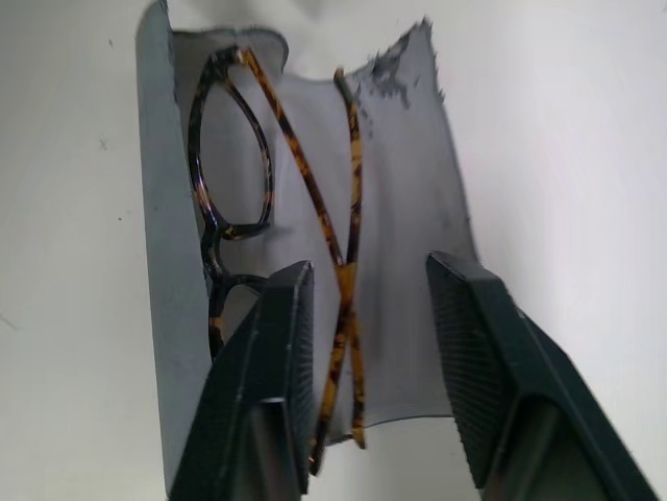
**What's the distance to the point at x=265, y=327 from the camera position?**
Roughly 6.9 centimetres from the viewpoint.

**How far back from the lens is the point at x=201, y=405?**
The point at x=201, y=405 sits about 6.0 centimetres away.

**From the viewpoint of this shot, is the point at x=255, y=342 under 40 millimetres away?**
no

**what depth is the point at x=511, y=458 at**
Estimated at 6.2 centimetres.

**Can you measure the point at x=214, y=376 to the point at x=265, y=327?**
It comes to 1.1 centimetres.

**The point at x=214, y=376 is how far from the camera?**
The depth is 6.3 centimetres.

